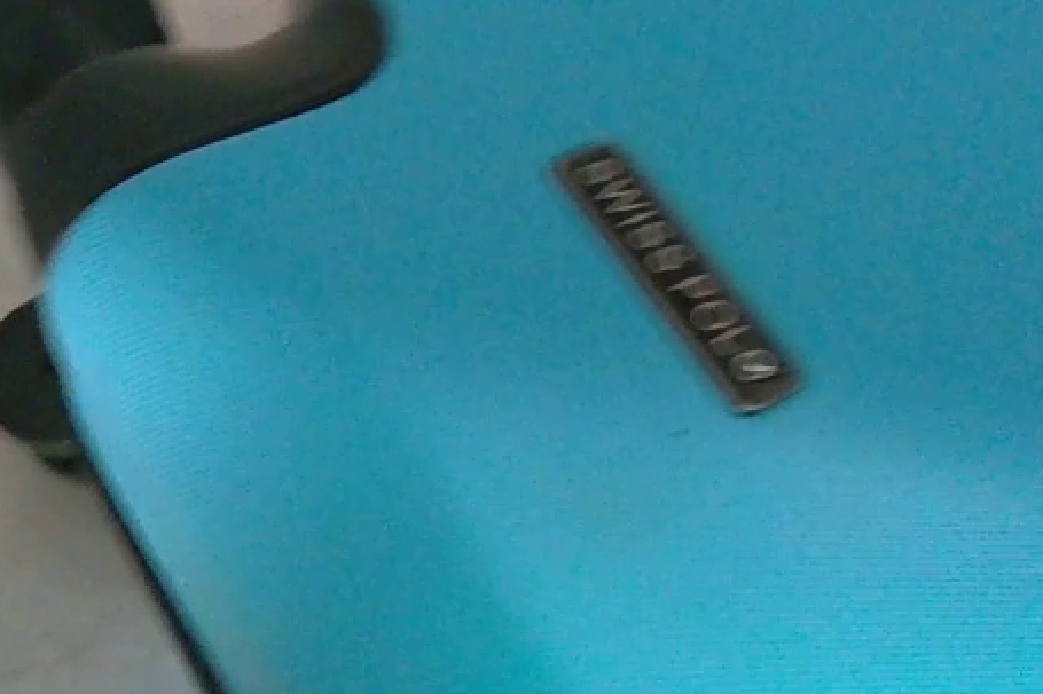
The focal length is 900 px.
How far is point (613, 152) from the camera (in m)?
0.161
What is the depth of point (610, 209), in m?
0.155
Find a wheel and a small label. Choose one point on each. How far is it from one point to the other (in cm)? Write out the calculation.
Wheel: at (26, 21), depth: about 17.1 cm
Small label: at (672, 278), depth: about 15.1 cm
Difference in the image plane: about 13.1 cm
Depth difference = 17.1 - 15.1 = 2.0 cm
Straight-line distance = sqrt(difference in the image plane^2 + depth difference^2) = sqrt(13.1^2 + 2.0^2) = 13.3 cm
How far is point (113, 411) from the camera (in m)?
0.141
